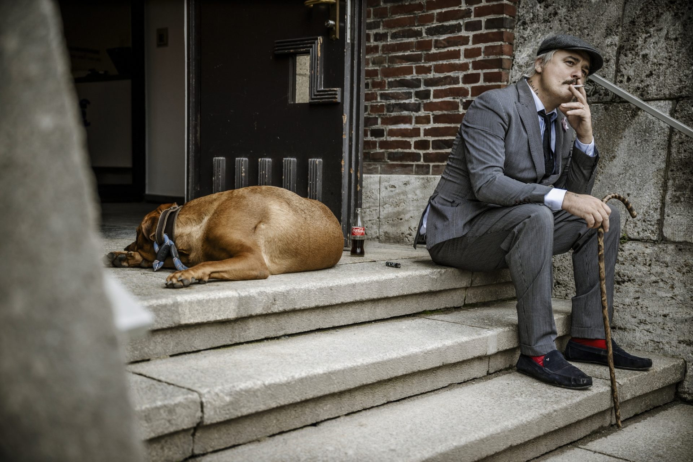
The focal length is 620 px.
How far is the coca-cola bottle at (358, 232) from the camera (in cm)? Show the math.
Edge pixels: (358, 207), (357, 256)
Real size ≈ 29.4 cm
Apparent size = √((358 − 357)² + (256 − 207)²) = 49 px
Depth = focal length × real size / apparent size = 620 × 29.4 / 49 = 372.0 cm
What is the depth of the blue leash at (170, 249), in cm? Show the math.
Edge pixels: (154, 241), (187, 267)
Real size ≈ 19.8 cm
Apparent size = √((187 − 154)² + (267 − 241)²) = 42 px
Depth = focal length × real size / apparent size = 620 × 19.8 / 42 = 292.3 cm
